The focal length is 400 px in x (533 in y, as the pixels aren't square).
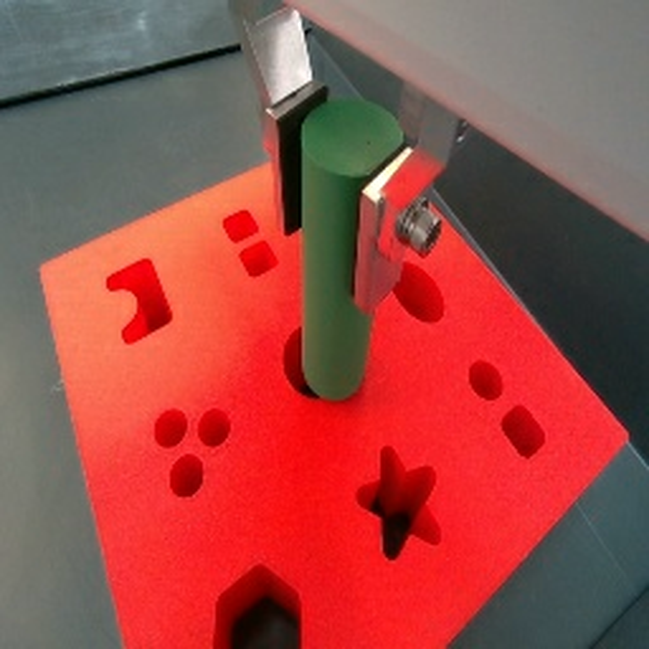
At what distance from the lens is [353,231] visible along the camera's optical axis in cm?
12.8

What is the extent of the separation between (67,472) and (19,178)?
0.721 ft

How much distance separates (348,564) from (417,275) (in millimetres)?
135

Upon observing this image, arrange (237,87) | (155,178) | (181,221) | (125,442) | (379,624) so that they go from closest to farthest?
(379,624) < (125,442) < (181,221) < (155,178) < (237,87)

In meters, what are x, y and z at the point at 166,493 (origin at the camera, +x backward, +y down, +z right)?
(-0.170, 0.055, -0.065)

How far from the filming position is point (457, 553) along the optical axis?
0.540ft

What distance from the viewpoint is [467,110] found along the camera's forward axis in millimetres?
72

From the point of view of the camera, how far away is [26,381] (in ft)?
0.806

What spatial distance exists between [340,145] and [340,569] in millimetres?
122

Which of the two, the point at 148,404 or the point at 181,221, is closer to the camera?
the point at 148,404

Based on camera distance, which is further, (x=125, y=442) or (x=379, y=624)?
(x=125, y=442)

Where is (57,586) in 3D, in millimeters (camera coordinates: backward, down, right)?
(-195, 98, -130)

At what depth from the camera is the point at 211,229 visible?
0.800 feet

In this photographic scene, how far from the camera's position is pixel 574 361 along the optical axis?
0.270m

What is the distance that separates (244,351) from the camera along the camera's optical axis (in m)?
0.205

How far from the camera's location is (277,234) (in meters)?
0.245

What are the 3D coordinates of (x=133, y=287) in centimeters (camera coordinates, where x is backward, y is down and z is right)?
(-23.5, -1.6, -11.0)

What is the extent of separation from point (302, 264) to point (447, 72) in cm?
8.5

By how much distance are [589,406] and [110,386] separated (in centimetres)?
24.0

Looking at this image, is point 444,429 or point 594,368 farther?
point 594,368

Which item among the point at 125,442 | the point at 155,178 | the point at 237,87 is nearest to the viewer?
the point at 125,442

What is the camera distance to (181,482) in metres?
0.181

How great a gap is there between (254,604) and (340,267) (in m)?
0.134
